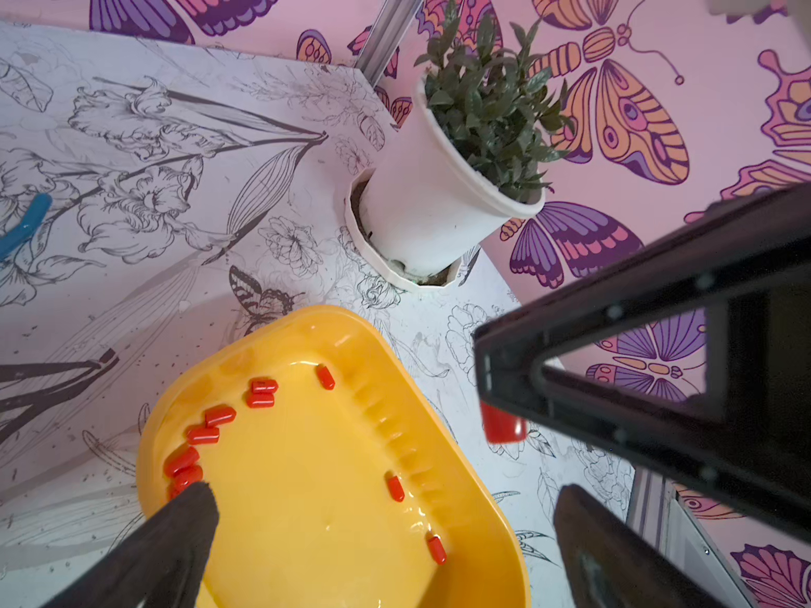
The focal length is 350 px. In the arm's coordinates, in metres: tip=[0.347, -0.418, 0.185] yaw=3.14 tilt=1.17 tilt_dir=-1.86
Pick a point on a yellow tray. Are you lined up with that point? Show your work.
Yellow tray: at (319, 551)
Going straight down, the gripper lands at: (234, 541)
Error right in the image: about 0.056 m
Error up in the image: about -0.003 m
Image right, in the arm's axes = (cos(yaw), sin(yaw)) = (cos(3.14), sin(3.14)) = (-1.000, 0.002)
Image up, in the arm's axes = (-sin(yaw), cos(yaw)) = (-0.002, -1.000)
Move = error right * image right + error up * image up = 0.056 * (-1.000, 0.002) + (-0.003) * (-0.002, -1.000) = (-0.056, 0.003) m
New position = tip + move = (0.347, -0.418) + (-0.056, 0.003) = (0.291, -0.415) m
Distance to move = sqrt((-0.056)^2 + 0.003^2) = 0.056 m
Lined up (within 0.02 m)? 0.056 >= 0.02, so no
